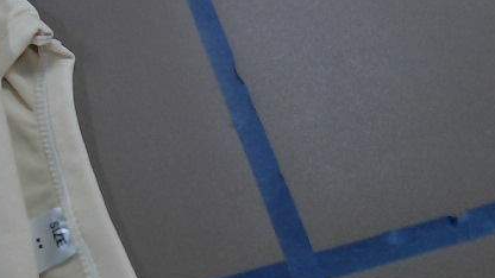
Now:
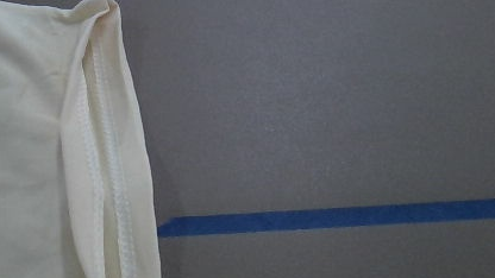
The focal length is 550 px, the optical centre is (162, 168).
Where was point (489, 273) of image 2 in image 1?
out of view
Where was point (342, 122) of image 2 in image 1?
out of view
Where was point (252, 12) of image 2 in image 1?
out of view
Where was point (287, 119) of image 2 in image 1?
out of view
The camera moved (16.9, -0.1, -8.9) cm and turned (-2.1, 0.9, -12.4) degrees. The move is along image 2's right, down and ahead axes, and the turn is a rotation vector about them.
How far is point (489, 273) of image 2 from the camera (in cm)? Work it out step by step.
Same point in image 1: out of view, so can't triangulate
Estimated depth ≈ 25.7 cm
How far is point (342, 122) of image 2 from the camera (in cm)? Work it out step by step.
Same point in image 1: out of view, so can't triangulate
Estimated depth ≈ 29.3 cm
